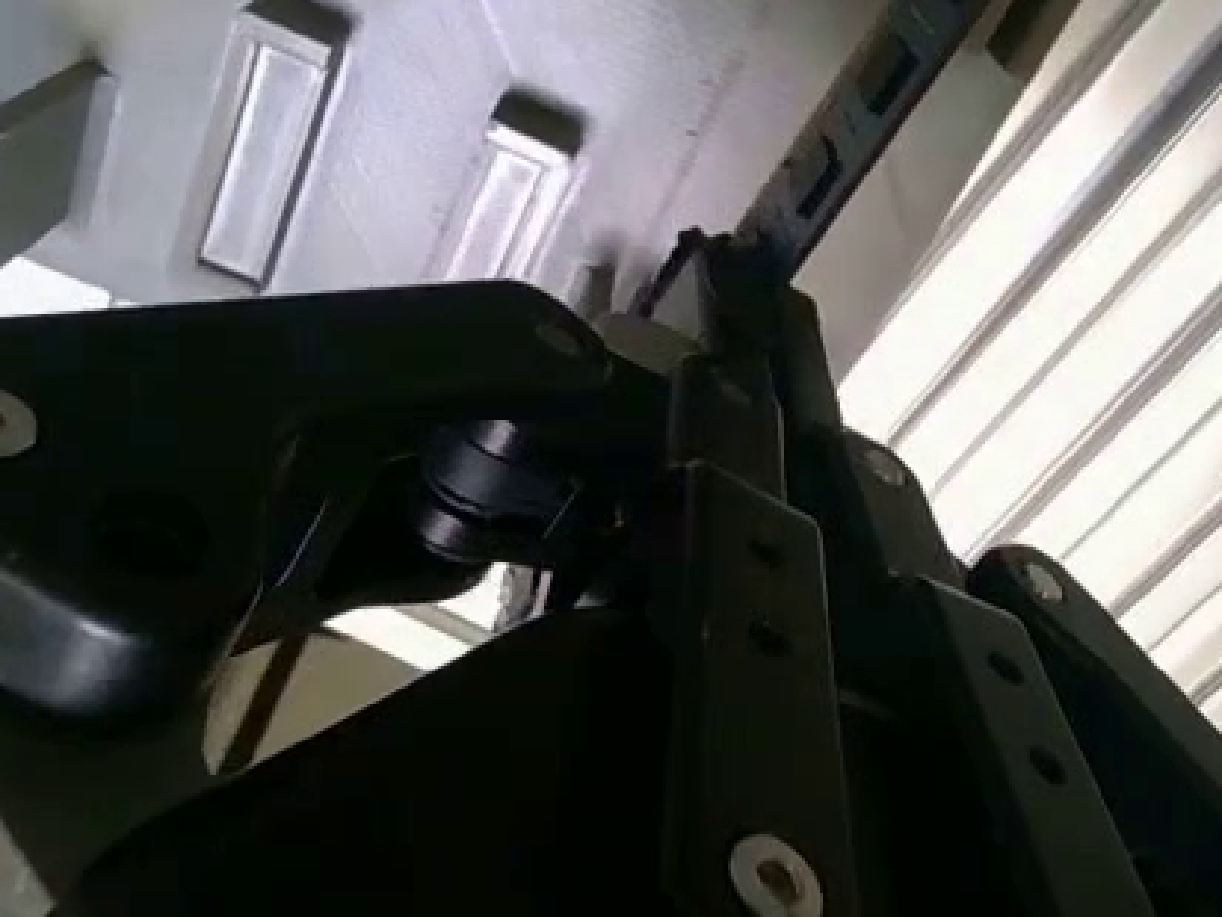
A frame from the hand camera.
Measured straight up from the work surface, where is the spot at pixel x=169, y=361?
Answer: Approximately 14.8 centimeters
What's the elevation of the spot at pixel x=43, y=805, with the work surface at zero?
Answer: Approximately 17.7 centimeters
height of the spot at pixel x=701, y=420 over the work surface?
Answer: Approximately 12.8 centimeters
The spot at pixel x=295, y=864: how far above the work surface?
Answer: Approximately 18.0 centimeters
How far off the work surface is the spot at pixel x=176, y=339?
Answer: Approximately 14.5 centimeters
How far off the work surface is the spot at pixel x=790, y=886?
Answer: Approximately 18.0 centimeters
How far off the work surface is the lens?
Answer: Approximately 22.1 centimeters
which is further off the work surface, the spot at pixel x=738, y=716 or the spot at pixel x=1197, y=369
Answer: The spot at pixel x=738, y=716
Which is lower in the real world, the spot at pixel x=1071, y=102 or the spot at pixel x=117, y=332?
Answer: The spot at pixel x=1071, y=102
